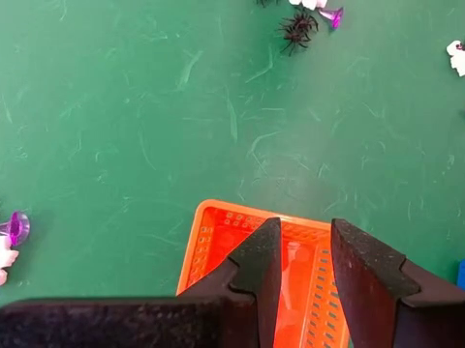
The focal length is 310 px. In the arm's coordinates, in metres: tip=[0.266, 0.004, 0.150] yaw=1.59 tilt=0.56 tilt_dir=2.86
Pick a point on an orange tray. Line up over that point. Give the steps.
Orange tray: at (220, 237)
Where the gripper would land: (257, 234)
Error right in the picture ~ -0.030 m
Error up in the picture ~ -0.002 m
Picture right, in the arm's axes = (cos(yaw), sin(yaw)) = (cos(1.59), sin(1.59)) = (-0.019, 1.000)
Picture up, in the arm's axes = (-sin(yaw), cos(yaw)) = (-1.000, -0.019)
Move = error right * picture right + error up * picture up = -0.030 * (-0.019, 1.000) + (-0.002) * (-1.000, -0.019) = (0.003, -0.030) m
Goal = tip + move = (0.266, 0.004) + (0.003, -0.030) = (0.269, -0.026) m
Distance to move = sqrt(0.003**2 + (-0.030)**2) = 0.030 m
Already lined up (within 0.02 m)? 0.030 >= 0.02, so no
